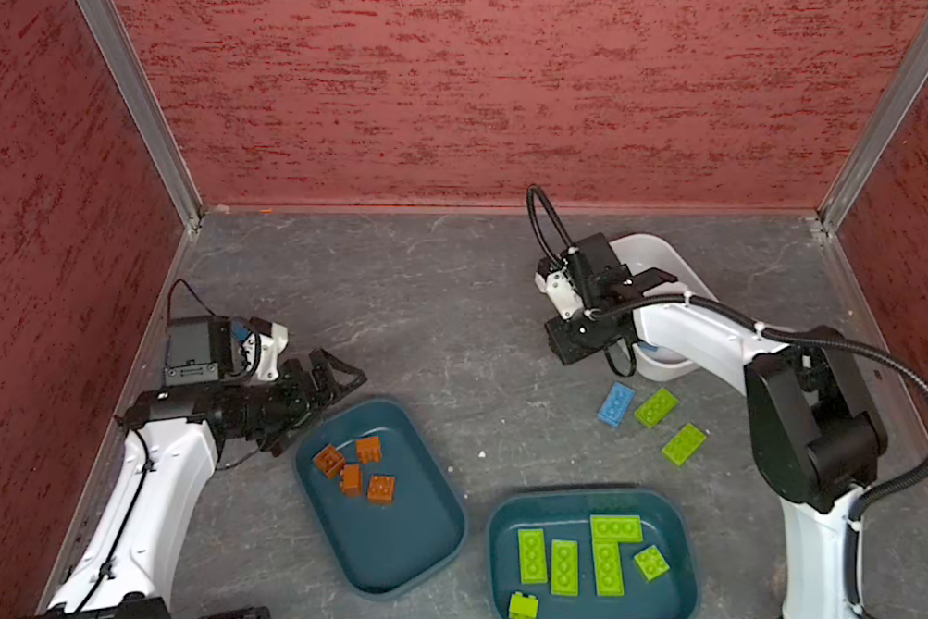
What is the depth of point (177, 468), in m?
0.527
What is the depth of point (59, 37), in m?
0.897
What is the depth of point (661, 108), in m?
1.108
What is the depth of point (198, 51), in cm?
103.4
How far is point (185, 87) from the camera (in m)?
1.086
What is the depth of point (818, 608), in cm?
62.8
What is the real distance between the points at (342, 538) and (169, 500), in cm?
39.0
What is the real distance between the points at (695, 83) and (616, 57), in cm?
14.1
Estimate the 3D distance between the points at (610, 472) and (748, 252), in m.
0.511
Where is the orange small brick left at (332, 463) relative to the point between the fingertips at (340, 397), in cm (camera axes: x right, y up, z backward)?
-2.6, -10.1, -6.7
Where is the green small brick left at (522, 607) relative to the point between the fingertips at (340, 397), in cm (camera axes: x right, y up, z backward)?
22.4, -23.8, 4.9
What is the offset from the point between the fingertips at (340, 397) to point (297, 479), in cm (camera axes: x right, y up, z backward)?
-5.9, -10.8, -1.6
